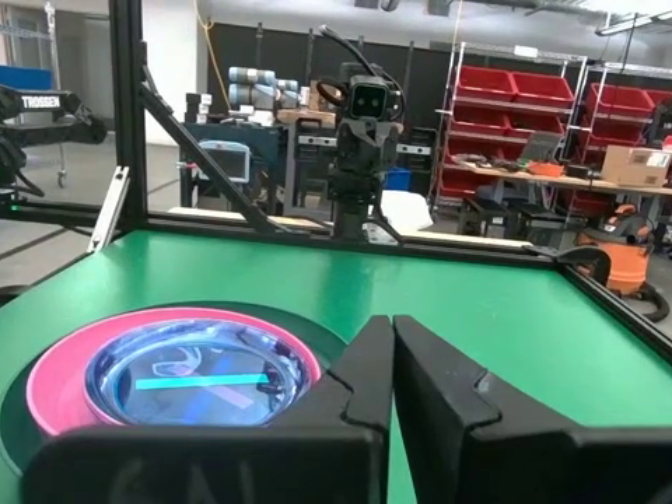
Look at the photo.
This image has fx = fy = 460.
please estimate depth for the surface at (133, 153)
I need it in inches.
27.9 inches
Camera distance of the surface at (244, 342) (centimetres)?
37.9 centimetres
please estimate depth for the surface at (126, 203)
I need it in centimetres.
72.2 centimetres
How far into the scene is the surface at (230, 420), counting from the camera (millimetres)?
294 millimetres
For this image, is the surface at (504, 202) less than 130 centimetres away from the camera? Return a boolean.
false
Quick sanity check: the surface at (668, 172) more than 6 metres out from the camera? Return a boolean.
false
